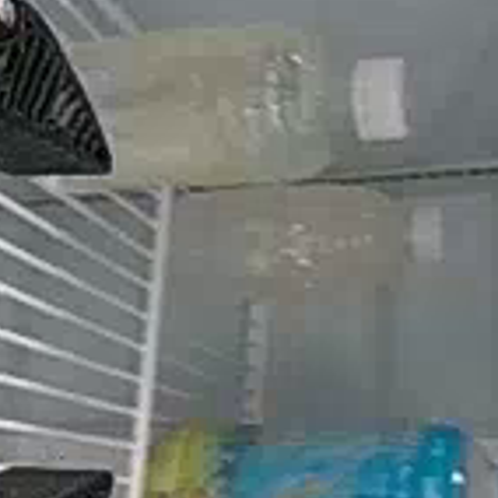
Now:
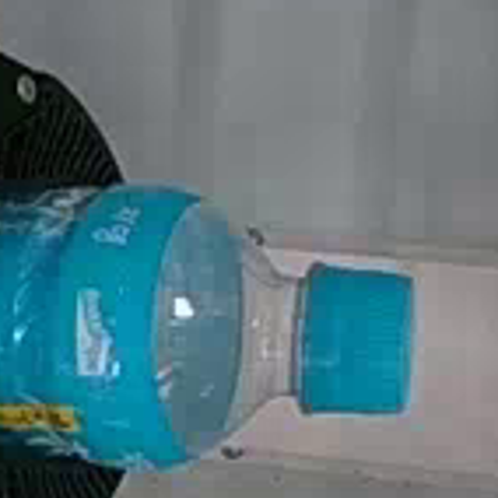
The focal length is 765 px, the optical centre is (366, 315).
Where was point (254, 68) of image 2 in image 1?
[428, 334]
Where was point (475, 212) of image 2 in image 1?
out of view
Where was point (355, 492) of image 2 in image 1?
out of view
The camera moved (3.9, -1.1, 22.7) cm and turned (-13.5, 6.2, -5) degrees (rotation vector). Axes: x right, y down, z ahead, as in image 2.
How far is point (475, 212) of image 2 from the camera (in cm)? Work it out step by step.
Match in image 1: out of view, so can't triangulate
Estimated depth ≈ 31.8 cm
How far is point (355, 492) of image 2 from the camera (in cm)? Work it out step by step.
Match in image 1: out of view, so can't triangulate
Estimated depth ≈ 32.2 cm
